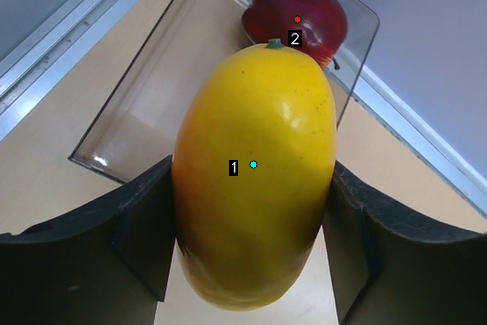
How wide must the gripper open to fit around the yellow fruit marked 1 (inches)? 2.2 in
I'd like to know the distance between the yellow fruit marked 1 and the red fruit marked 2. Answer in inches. 7.9 in
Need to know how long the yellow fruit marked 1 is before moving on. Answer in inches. 3.9 in
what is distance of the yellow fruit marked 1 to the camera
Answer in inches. 4.1 in
